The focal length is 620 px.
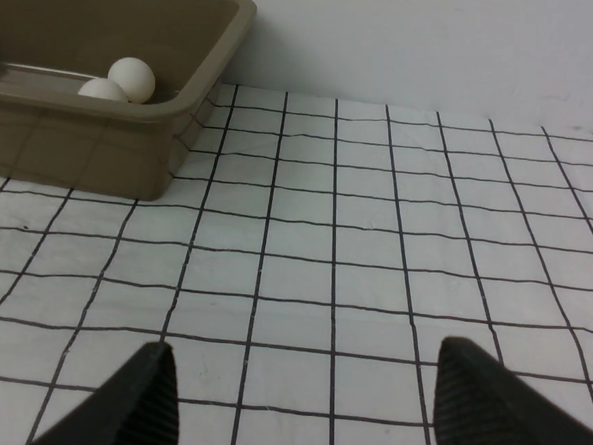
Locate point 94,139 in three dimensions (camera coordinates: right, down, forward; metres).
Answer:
(-0.131, -0.054, 0.401)

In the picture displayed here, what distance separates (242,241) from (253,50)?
0.780 feet

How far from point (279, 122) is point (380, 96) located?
10.8 centimetres

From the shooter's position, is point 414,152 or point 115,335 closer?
point 115,335

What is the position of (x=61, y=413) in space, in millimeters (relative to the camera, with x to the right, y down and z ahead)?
(-116, 95, 305)

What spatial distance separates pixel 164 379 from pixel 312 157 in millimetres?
420

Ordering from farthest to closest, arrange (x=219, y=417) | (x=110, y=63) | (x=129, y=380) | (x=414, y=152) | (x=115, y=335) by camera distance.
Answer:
(x=110, y=63), (x=414, y=152), (x=115, y=335), (x=219, y=417), (x=129, y=380)

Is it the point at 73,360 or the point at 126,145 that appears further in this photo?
the point at 126,145

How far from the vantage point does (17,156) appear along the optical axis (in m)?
0.429

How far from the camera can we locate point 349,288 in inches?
15.49

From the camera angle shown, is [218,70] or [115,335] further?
[218,70]

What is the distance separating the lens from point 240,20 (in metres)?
0.495

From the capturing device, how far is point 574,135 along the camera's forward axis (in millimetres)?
581

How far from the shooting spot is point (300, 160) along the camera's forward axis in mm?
508

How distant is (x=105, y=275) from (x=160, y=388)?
297 mm

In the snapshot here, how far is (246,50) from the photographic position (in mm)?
583

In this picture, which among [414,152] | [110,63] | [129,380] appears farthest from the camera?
[110,63]

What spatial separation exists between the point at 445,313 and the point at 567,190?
19.5 cm

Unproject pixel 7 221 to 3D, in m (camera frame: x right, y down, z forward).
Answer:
(-0.195, -0.001, 0.415)

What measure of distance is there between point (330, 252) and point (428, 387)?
0.389ft

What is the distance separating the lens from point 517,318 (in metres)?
0.386

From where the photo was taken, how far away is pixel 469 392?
10.0 centimetres

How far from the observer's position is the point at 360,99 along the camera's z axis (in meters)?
0.597
